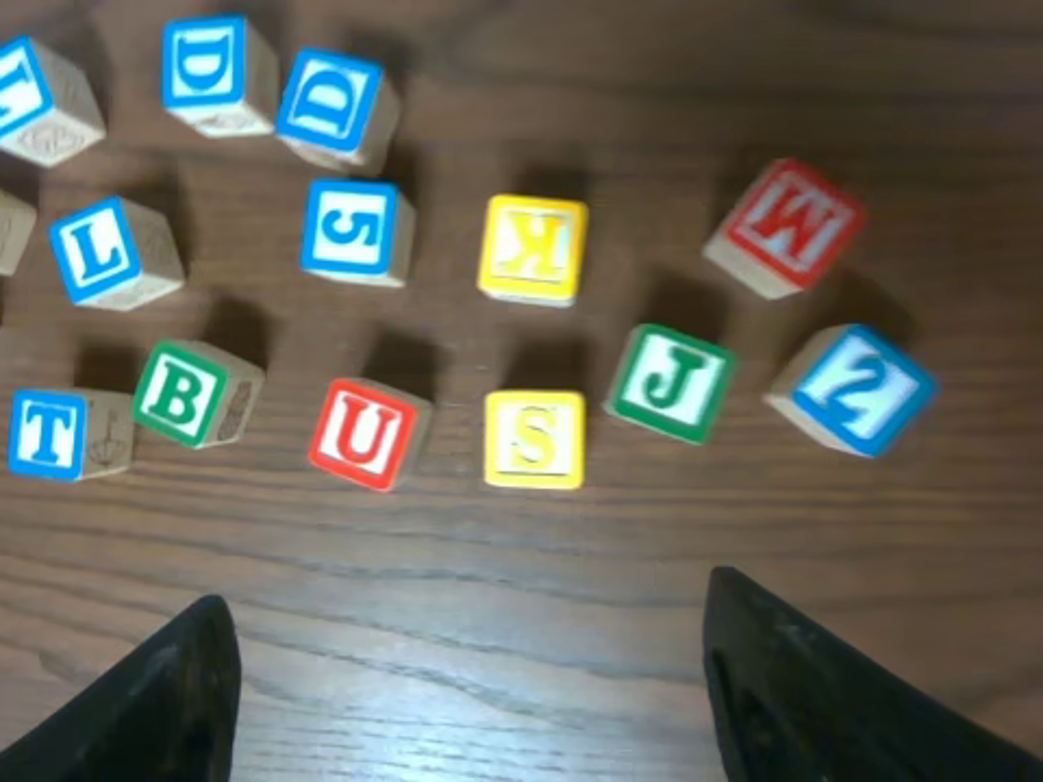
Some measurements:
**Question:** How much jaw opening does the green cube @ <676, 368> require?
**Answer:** Somewhere near 3.2 cm.

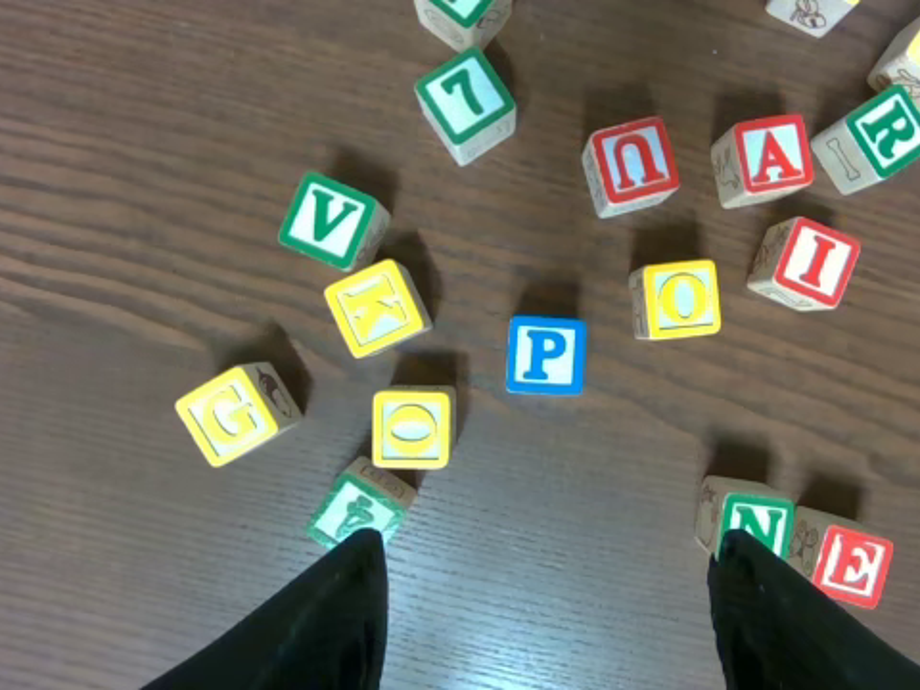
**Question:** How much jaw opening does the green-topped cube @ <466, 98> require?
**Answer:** Somewhere near 3.1 cm.

